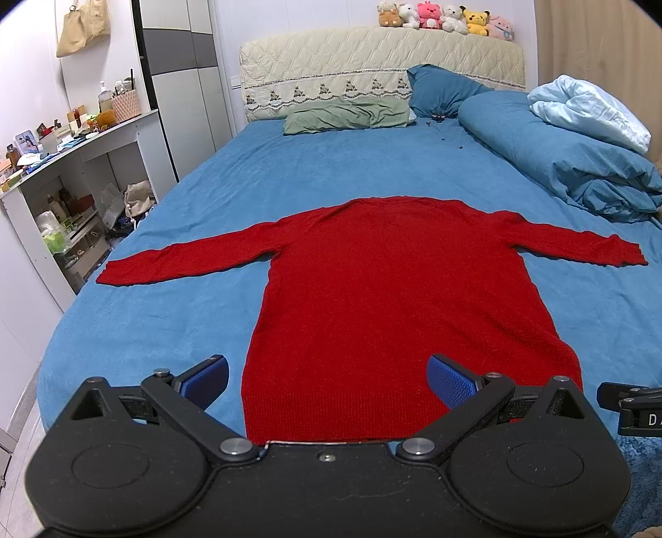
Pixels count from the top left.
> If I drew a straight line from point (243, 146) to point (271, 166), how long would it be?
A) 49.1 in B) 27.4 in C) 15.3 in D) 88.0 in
C
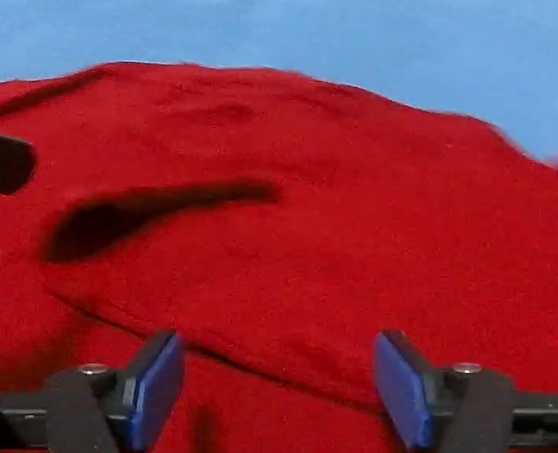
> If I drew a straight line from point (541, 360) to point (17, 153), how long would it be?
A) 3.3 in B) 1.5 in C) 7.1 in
C
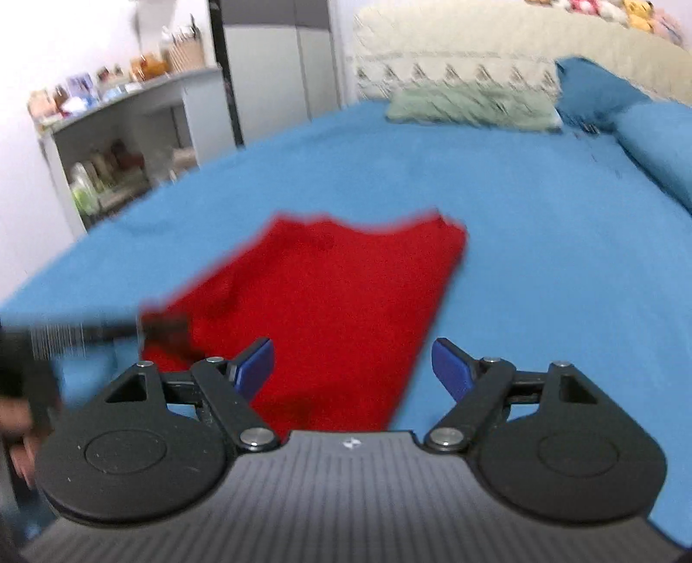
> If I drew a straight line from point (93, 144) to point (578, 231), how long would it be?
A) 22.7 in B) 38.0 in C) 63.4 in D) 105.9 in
C
